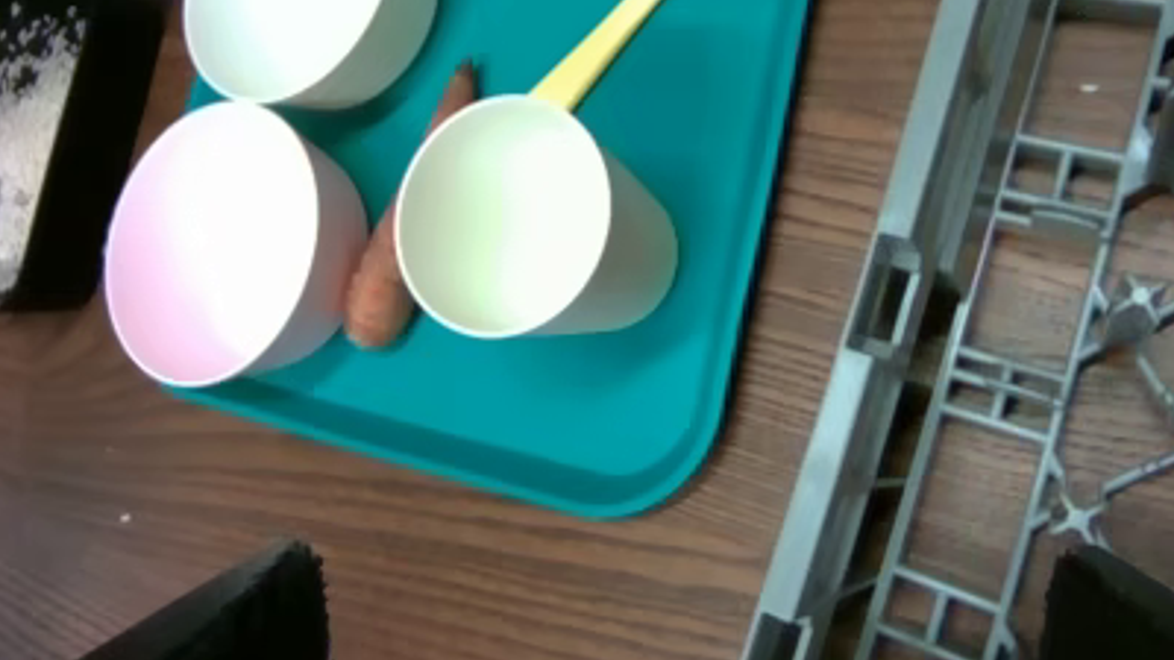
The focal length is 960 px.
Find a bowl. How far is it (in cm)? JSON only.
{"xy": [242, 224], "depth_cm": 43.5}
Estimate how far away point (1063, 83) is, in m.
0.32
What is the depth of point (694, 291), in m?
0.35
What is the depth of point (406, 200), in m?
0.31
